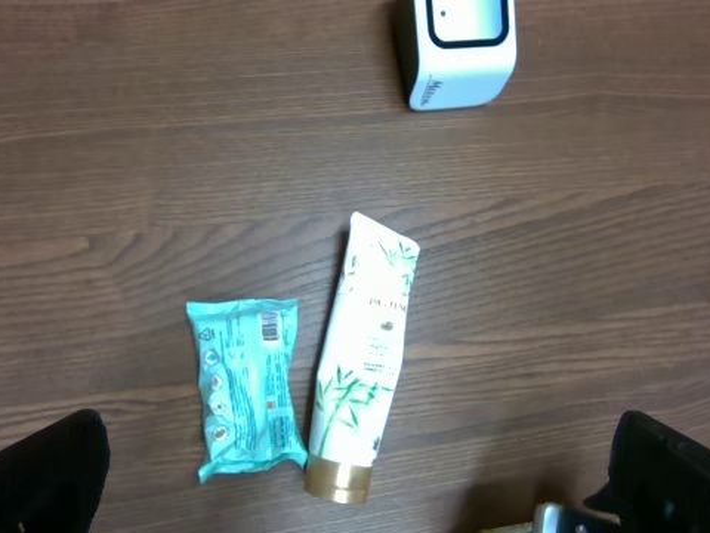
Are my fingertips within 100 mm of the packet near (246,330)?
No.
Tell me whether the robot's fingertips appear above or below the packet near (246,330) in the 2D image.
Below.
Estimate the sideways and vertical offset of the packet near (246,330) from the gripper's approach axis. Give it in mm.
Left by 81 mm; down by 132 mm.
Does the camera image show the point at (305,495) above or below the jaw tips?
Below.
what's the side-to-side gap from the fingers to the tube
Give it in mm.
Right by 6 mm.
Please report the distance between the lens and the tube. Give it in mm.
361 mm.
